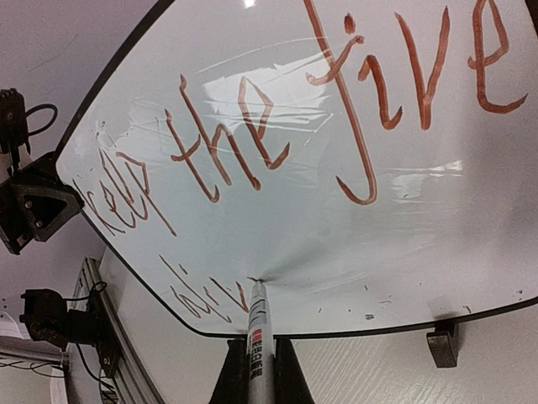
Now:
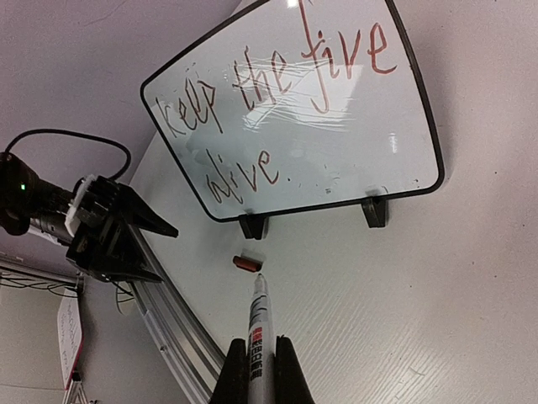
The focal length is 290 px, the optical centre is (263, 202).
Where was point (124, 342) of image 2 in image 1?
out of view
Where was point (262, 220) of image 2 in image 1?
hidden
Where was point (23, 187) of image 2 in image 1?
moved
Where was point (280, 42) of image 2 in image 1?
[254, 55]
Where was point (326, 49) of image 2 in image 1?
[368, 60]
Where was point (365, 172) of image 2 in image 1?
[436, 291]
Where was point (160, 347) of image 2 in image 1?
out of view
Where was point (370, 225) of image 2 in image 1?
[438, 365]
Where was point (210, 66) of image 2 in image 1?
[128, 126]
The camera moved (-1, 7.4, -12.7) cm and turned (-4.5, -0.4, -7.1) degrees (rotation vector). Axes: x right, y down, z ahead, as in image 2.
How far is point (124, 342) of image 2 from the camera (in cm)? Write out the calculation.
Match in image 1: out of view, so can't triangulate
Depth by eye ≈ 49.9 cm
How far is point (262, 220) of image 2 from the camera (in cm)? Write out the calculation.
Match in image 1: hidden, so can't triangulate
Depth by eye ≈ 36.3 cm
